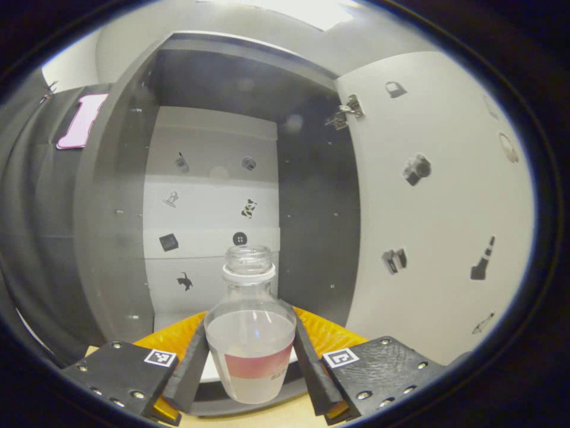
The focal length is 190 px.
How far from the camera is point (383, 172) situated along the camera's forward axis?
275 mm

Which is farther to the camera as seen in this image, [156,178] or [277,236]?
[277,236]

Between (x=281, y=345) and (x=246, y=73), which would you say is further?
(x=246, y=73)

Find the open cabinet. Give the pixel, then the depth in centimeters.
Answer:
[210,196], 45.0 centimeters

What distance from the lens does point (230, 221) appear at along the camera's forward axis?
1.556ft

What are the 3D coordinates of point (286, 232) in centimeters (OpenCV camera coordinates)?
(0.5, 5.7, 52.4)

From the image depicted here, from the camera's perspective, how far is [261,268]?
3.92 inches

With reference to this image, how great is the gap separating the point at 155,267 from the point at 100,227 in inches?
12.07

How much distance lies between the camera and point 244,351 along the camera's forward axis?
8.2 centimetres

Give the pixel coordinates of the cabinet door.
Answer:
[435, 196]

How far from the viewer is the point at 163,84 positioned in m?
0.246

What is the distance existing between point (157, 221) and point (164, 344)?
38.6 cm

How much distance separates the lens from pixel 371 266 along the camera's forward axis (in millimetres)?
289

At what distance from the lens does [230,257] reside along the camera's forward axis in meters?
0.100

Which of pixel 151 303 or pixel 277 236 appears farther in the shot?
pixel 277 236

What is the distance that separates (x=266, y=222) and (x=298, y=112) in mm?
366

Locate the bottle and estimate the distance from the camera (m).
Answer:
[249,333], 0.087 m

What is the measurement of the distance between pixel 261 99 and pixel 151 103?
0.257 m

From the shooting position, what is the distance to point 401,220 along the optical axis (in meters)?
0.250

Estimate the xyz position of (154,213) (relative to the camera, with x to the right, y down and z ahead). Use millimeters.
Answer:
(-303, -3, 366)
